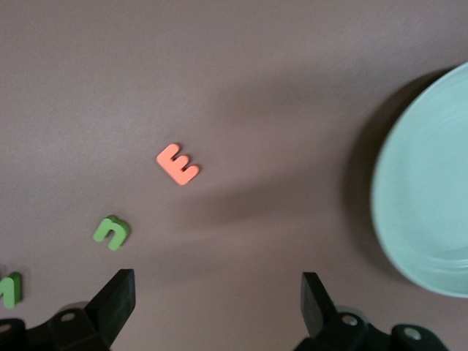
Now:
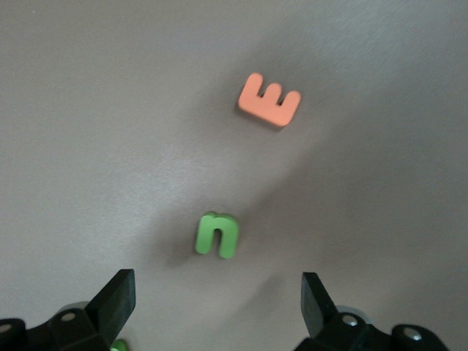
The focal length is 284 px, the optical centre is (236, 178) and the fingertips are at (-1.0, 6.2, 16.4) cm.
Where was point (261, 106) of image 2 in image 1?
[171, 166]
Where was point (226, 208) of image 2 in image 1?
[124, 216]
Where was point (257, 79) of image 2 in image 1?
[174, 147]
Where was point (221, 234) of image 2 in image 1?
[113, 233]
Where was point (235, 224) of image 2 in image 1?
[124, 231]
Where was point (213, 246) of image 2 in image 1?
[105, 240]
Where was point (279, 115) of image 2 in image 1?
[181, 177]
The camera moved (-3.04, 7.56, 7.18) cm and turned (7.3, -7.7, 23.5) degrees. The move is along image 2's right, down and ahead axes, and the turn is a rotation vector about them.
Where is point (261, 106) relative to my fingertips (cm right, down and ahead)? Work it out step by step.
Match in image 1: (171, 166)
Lens distortion: small
Without the rotation = (171, 166) rotated by (-7.3, 7.7, -23.5) degrees = (217, 220)
Disparity in y = 220 - 106 = 114 px
Pixels from centre = 220 - 178 = 42 px
Depth = (focal length × move down - pixels from centre × move ahead) / disparity = (284 × 7.56 - 42 × 7.18) / 114 = (2147.04 - 301.56) / 114 = 1845.48 / 114 = 16.2 cm
Right of the camera = (x - centre x) × depth / focal length = (261 - 236) × 16.2 / 284 = 1.4 cm
Down from the camera = (y - centre y) × depth / focal length = (106 - 178) × 16.2 / 284 = -4.1 cm
From the fingertips = (right, down, depth) - fingertips = (1.4, -4.1, 16.2) - (-1.0, 6.2, 16.4) = (2.4, -10.3, -0.2) cm
If I closed now, would that point be between the fingertips? no
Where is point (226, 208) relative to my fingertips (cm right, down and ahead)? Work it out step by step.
Match in image 1: (124, 216)
Lens distortion: small
Without the rotation = (124, 216) rotated by (-7.3, 7.7, -23.5) degrees = (193, 285)
Disparity in y = 285 - 208 = 77 px
Pixels from centre = 285 - 178 = 107 px
Depth = (focal length × move down - pixels from centre × move ahead) / disparity = (284 × 7.56 - 107 × 7.18) / 77 = (2147.04 - 768.26) / 77 = 1378.78 / 77 = 17.9 cm
Right of the camera = (x - centre x) × depth / focal length = (226 - 236) × 17.9 / 284 = -0.6 cm
Down from the camera = (y - centre y) × depth / focal length = (208 - 178) × 17.9 / 284 = 1.9 cm
From the fingertips = (right, down, depth) - fingertips = (-0.6, 1.9, 17.9) - (-1.0, 6.2, 16.4) = (0.4, -4.3, 1.5) cm
If I closed now, would that point be between the fingertips? no
